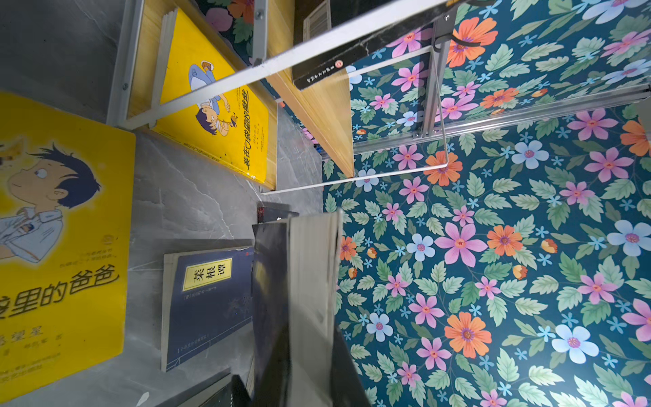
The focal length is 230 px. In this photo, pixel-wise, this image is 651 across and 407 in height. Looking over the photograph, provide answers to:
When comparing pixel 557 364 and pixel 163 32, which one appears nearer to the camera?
pixel 163 32

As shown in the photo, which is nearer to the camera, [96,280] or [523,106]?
[96,280]

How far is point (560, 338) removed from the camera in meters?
0.612

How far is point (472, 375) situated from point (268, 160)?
0.826 metres

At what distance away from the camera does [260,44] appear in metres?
0.161

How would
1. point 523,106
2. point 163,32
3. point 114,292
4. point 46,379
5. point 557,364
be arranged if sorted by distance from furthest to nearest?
point 523,106 → point 557,364 → point 163,32 → point 114,292 → point 46,379

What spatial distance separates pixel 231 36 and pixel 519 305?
3.242ft

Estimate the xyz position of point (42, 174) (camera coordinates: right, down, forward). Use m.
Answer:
(-0.221, -0.025, 0.186)

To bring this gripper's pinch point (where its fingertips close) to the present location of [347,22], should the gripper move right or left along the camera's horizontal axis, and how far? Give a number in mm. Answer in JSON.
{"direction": "right", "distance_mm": 22}

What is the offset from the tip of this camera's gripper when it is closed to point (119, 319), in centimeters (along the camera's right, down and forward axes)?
(-18.8, 5.3, 12.9)

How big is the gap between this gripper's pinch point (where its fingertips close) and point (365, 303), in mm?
815

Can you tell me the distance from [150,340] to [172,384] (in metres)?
0.067

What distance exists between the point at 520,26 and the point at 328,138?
0.502m

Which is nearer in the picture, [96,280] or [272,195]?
[96,280]

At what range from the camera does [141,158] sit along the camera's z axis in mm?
275

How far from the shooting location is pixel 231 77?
171 mm

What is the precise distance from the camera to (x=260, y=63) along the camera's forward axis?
6.30 inches

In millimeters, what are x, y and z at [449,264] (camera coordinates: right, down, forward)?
(454, 180, 746)

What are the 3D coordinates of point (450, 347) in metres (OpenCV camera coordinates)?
(0.434, 0.414, 0.710)

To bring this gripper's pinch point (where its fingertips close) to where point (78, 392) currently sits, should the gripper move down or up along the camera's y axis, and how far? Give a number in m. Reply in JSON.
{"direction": "down", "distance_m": 0.109}

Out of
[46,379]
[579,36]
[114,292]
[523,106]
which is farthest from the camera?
[523,106]

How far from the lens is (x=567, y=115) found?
69.4cm

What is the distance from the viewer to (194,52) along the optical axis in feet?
0.955

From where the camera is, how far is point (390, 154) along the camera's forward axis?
2.897 feet

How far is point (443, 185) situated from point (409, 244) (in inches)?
8.94

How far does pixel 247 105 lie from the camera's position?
1.294 ft

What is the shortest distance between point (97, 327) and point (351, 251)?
761 millimetres
